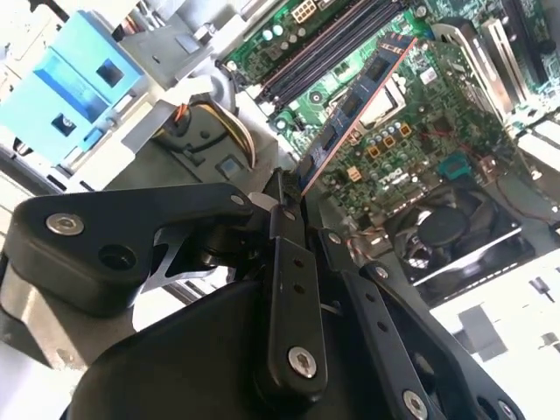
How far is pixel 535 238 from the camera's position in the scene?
0.258 meters

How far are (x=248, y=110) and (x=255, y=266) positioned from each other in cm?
27.9

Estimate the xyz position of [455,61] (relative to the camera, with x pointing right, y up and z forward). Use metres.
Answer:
(0.141, 0.118, 0.275)

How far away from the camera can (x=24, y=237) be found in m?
0.063

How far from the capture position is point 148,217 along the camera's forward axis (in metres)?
0.083

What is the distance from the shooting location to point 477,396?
0.076m

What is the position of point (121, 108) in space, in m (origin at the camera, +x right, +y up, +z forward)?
(-0.089, 0.057, 0.195)

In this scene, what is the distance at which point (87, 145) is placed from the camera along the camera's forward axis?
207 millimetres

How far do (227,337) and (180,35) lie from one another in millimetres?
273

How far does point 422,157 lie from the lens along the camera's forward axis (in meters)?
0.371

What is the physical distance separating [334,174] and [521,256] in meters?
0.189

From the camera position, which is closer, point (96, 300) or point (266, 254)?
point (96, 300)

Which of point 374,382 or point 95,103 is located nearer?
point 374,382

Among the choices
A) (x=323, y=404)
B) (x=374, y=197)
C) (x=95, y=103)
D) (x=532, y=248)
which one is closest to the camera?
(x=323, y=404)

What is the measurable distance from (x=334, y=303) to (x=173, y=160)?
1.051 ft

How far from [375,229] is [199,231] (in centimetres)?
30.6

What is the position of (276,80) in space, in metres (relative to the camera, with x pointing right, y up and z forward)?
(-0.002, 0.120, 0.322)

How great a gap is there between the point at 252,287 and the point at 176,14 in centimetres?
29.6

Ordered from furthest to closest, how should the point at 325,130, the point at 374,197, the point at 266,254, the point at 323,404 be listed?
the point at 374,197, the point at 325,130, the point at 266,254, the point at 323,404

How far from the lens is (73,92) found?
0.620 feet

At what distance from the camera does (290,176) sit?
0.494 ft

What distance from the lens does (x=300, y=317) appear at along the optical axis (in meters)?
0.073

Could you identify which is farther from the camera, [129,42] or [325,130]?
[129,42]
